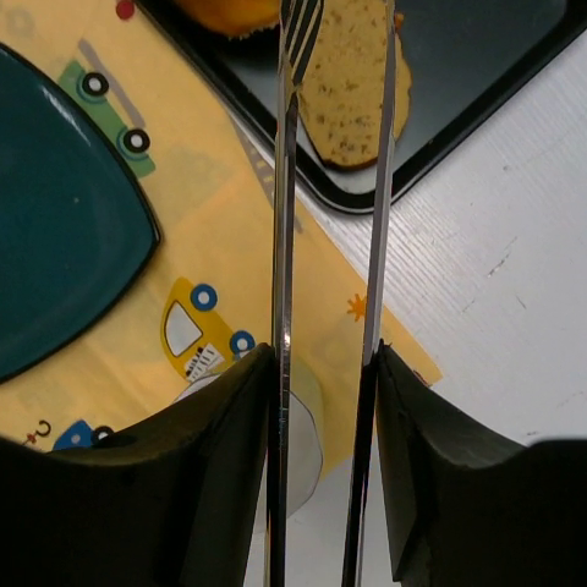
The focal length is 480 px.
The remaining forward travel before the fingers are even with the bread at pixel 340,98 is twenty-one centimetres.
Taken left-right from the claw, the tray at pixel 473,51 is located nine centimetres right.
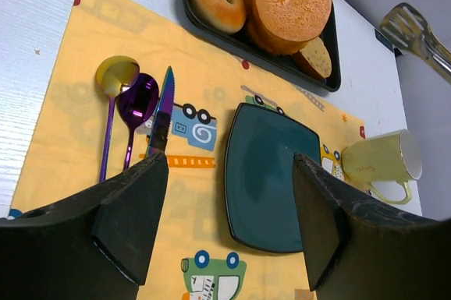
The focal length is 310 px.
The remaining forward travel before the fingers are even with the cup at pixel 388,157 is eighteen centimetres.
Taken left-right from the claw, the knife at pixel 158,141 is located eight centimetres left.
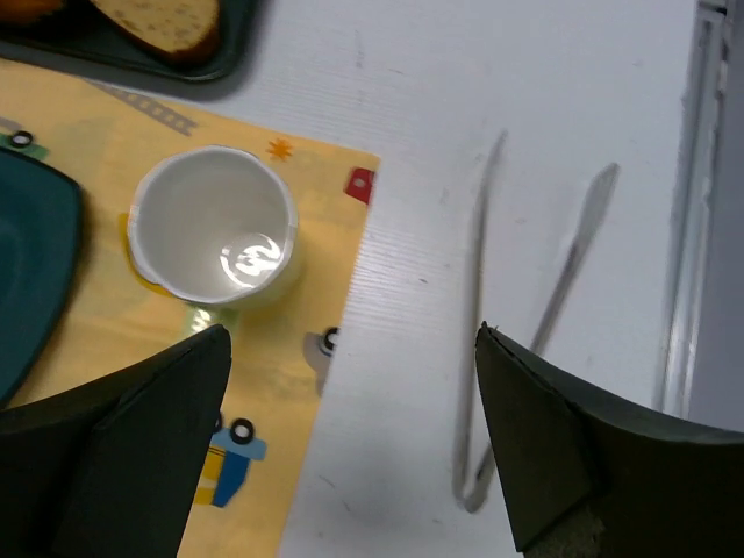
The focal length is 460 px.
The remaining forward travel before the fingers are even with the tray at pixel 78,34 is twenty-nine centimetres.
Taken left-right from the claw, the plate at pixel 40,200 is located twenty-three centimetres left.
